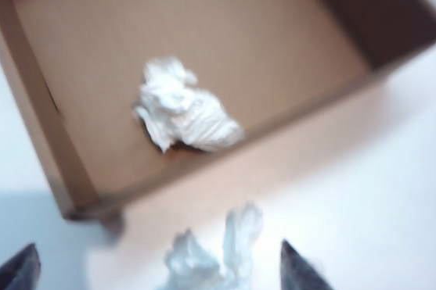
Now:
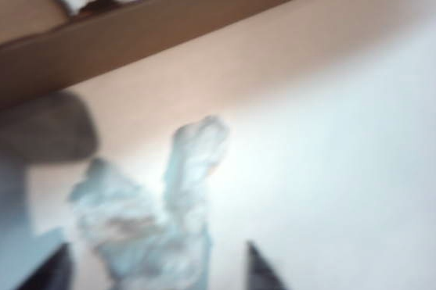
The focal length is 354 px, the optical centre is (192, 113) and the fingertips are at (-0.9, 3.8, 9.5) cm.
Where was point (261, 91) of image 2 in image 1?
[282, 184]
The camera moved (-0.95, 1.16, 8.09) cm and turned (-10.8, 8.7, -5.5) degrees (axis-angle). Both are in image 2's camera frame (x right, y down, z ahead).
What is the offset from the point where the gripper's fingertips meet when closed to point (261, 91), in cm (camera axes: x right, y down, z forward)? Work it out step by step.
Match in image 1: (282, 184)
Lens distortion: small
Corrected for the turn = (282, 184) rotated by (10.8, -8.7, 5.5) degrees = (221, 121)
Disparity in x = 221 - 261 = -40 px
Pixels from centre = 221 - 192 = 29 px
Depth = (focal length · move right - pixels from centre · move ahead) / disparity = (354 · (-0.95) - 29 · 8.09) / (-40) = (-336.3 - 234.61) / (-40) = -570.91 / (-40) = 14.3 cm
Right of the camera = (x - centre x) · depth / focal length = (261 - 192) · 14.3 / 354 = 2.8 cm
Down from the camera = (y - centre y) · depth / focal length = (91 - 113) · 14.3 / 354 = -0.9 cm
Offset = (right, down, depth) - fingertips = (2.8, -0.9, 14.3) - (-0.9, 3.8, 9.5) = (3.7, -4.7, 4.8) cm
Between the fingers? no
